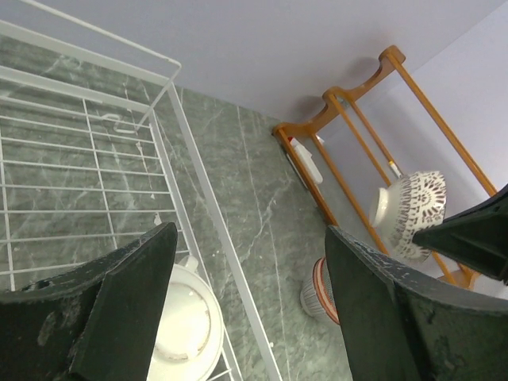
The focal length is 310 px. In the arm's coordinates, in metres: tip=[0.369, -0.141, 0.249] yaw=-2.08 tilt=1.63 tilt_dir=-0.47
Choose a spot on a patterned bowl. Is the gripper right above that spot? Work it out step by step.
Patterned bowl: at (406, 208)
Going straight down, the gripper lands at: (94, 352)
Offset right in the picture ≈ 0.211 m
Offset up in the picture ≈ 0.133 m
Picture right, in the arm's axes = (cos(yaw), sin(yaw)) = (cos(-2.08), sin(-2.08)) = (-0.487, -0.873)
Picture up, in the arm's axes = (-sin(yaw), cos(yaw)) = (0.873, -0.487)
Move = offset right · picture right + offset up · picture up = 0.211 · (-0.487, -0.873) + 0.133 · (0.873, -0.487) = (0.013, -0.249) m
New position = tip + move = (0.369, -0.141) + (0.013, -0.249) = (0.382, -0.390) m
Distance to move = √(0.013² + (-0.249)²) = 0.249 m
Lined up (within 0.02 m)? 0.249 ≥ 0.02, so no
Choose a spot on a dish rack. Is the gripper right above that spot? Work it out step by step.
Dish rack: at (89, 182)
Going straight down, the gripper lands at: (94, 352)
Offset right in the picture ≈ -0.072 m
Offset up in the picture ≈ 0.175 m
Picture right, in the arm's axes = (cos(yaw), sin(yaw)) = (cos(-2.08), sin(-2.08)) = (-0.487, -0.873)
Picture up, in the arm's axes = (-sin(yaw), cos(yaw)) = (0.873, -0.487)
Move = offset right · picture right + offset up · picture up = -0.072 · (-0.487, -0.873) + 0.175 · (0.873, -0.487) = (0.188, -0.022) m
New position = tip + move = (0.369, -0.141) + (0.188, -0.022) = (0.557, -0.163) m
Distance to move = √(0.188² + (-0.022)²) = 0.189 m
Lined up (within 0.02 m)? 0.189 ≥ 0.02, so no
